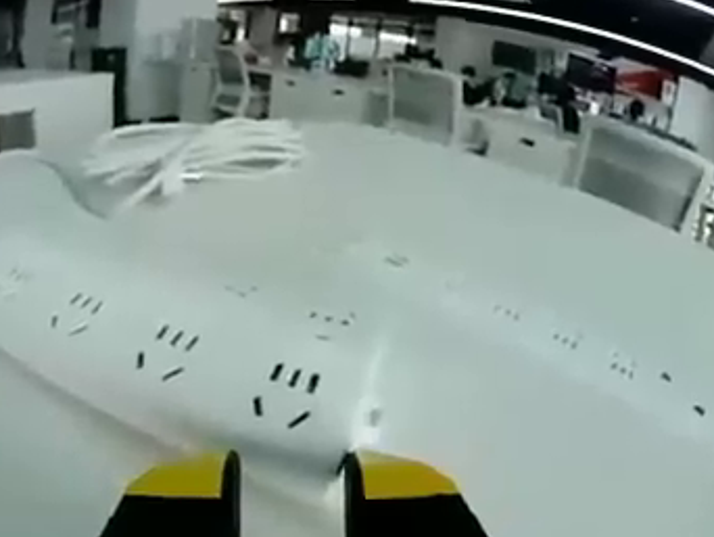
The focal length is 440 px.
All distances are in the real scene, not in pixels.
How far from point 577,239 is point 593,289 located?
133mm

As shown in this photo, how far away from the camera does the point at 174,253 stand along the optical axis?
10.35 inches

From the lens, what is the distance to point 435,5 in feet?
14.61

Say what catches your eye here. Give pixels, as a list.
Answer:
- coiled cable (184, 151)

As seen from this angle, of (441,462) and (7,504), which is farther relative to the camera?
(441,462)

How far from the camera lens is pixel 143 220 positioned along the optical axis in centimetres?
29.7

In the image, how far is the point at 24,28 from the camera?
11.607 feet

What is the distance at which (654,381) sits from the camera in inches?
8.63

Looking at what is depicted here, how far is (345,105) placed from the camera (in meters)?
2.54

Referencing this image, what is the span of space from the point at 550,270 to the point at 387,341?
7.55 inches

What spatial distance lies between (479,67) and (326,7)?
1962 mm

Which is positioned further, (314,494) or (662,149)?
(662,149)

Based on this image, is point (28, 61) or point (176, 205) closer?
point (176, 205)

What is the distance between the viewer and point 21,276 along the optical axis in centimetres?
15.9

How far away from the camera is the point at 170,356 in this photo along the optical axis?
14.8 centimetres

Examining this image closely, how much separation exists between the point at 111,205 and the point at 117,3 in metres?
4.94

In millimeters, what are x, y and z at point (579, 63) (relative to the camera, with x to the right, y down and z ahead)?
(2489, -2174, 4011)

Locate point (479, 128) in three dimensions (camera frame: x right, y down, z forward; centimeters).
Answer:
(63.9, -70.6, 213.2)
